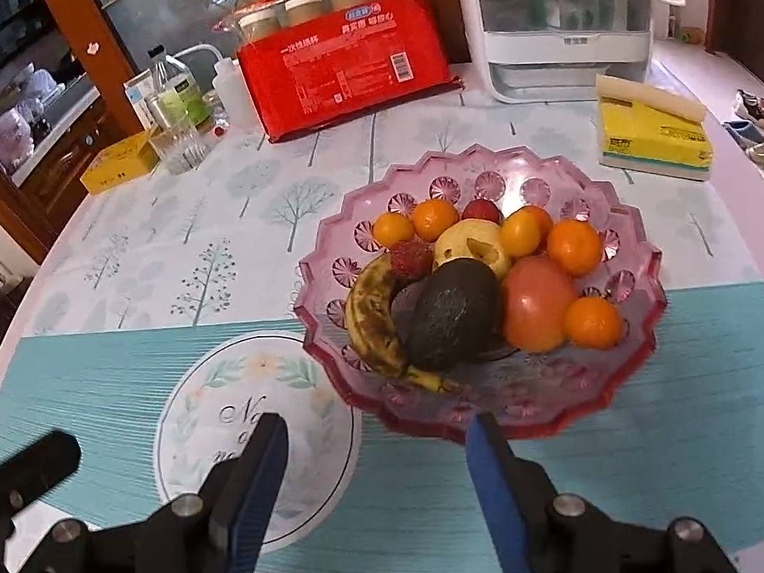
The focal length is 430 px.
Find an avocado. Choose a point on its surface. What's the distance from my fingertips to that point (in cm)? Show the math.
Where the fingertips would meet: pixel (379, 428), depth: about 12.9 cm
Avocado: pixel (449, 312), depth: about 26.9 cm
Ahead = object depth - fingertip depth = 26.9 - 12.9 = 14.0 cm
Right of the fingertips: about 4.5 cm
Down from the fingertips: about -3.5 cm
Distance = sqrt(ahead^2 + right^2 + down^2) = sqrt(14.0^2 + 4.5^2 + (-3.5)^2) = 15.1 cm
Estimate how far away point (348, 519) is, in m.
0.283
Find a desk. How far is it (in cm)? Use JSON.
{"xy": [690, 459], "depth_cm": 23.6}
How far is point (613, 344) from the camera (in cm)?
24.7
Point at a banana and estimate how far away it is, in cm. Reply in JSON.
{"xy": [372, 319], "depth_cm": 30.0}
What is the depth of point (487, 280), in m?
0.273
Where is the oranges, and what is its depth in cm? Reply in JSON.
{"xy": [592, 323], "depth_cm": 24.8}
